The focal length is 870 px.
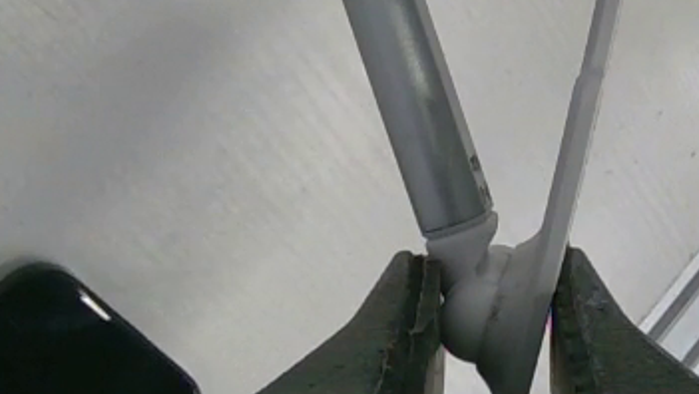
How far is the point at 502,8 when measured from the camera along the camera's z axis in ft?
0.955

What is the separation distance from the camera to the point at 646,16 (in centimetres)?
32.0

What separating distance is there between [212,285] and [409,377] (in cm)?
19.2

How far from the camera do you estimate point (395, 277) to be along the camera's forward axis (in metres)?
0.120

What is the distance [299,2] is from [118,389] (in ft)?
0.401

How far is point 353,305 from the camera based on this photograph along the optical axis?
0.294 m

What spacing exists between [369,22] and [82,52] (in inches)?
5.45

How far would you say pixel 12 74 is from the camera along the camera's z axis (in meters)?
0.237

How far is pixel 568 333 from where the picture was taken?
0.096 m

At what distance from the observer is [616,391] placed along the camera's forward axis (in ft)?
0.257

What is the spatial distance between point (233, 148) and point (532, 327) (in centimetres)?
15.9

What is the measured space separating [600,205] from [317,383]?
0.265 meters

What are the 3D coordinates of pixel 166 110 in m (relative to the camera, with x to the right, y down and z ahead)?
(-0.050, -0.025, 0.255)

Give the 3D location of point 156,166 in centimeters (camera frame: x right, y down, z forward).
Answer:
(-5.3, -0.9, 25.7)

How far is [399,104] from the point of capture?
4.93 inches

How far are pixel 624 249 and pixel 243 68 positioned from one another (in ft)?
0.566

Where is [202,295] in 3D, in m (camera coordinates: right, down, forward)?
(-0.042, 0.029, 0.272)

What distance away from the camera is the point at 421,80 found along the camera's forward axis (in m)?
0.124
